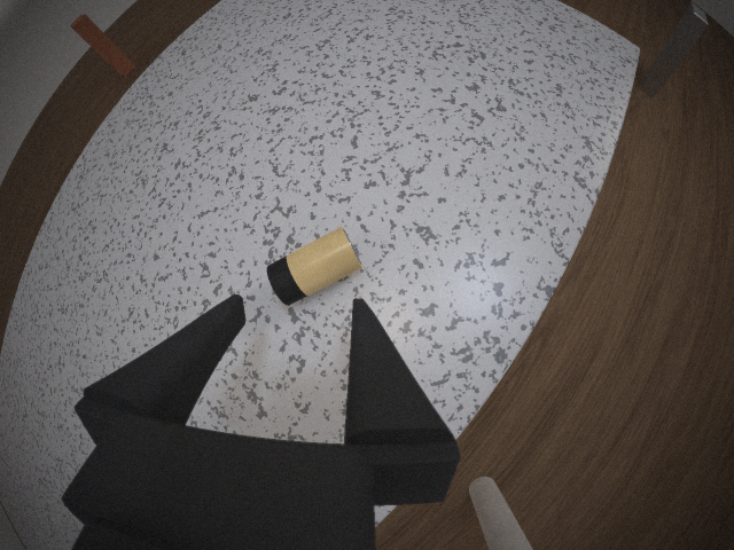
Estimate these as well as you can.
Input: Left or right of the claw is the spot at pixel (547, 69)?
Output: Right
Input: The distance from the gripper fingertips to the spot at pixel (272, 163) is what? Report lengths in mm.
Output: 175 millimeters
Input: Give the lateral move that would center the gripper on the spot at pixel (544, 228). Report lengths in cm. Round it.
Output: 17 centimeters to the right
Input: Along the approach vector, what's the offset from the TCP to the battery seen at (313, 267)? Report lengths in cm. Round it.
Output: 6 centimeters
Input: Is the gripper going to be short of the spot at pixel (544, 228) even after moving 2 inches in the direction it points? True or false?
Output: True
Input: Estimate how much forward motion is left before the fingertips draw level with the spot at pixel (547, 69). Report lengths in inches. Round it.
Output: 7 inches
